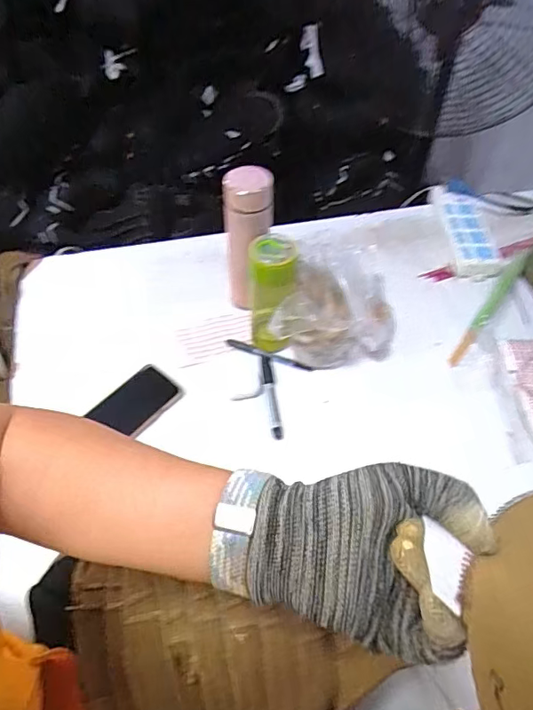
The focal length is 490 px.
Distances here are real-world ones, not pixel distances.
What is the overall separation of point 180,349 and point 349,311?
27.3 centimetres

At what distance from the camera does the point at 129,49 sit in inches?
62.28

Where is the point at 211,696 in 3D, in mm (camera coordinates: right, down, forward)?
(-44, 273, 395)

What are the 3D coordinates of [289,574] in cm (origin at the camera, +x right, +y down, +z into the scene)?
(1.2, 11.2, 25.3)

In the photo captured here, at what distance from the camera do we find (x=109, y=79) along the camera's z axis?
1624 mm

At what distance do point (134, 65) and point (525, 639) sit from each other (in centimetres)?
180.5

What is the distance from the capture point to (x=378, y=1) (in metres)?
1.241

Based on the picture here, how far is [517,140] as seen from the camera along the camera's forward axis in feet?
4.011

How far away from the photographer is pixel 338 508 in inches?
10.00

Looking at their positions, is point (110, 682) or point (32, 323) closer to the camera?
point (110, 682)

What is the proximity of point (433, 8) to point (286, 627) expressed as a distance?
1.216m

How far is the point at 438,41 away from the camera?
113.9 cm

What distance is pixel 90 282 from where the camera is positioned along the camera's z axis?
2.879 feet

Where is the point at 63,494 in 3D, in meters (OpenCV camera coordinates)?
(-0.120, 0.082, 0.291)

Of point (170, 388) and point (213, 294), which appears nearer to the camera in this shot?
point (170, 388)

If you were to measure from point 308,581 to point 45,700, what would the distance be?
333 millimetres

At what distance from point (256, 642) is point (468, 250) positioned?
775 millimetres

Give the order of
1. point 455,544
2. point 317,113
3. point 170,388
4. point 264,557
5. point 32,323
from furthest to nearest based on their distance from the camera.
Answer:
1. point 317,113
2. point 32,323
3. point 170,388
4. point 264,557
5. point 455,544

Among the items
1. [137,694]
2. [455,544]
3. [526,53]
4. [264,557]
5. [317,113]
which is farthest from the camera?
[317,113]

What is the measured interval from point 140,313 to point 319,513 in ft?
2.149

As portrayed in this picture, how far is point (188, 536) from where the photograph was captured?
272mm

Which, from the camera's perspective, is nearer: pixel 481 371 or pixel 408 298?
pixel 481 371

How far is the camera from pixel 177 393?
731 mm
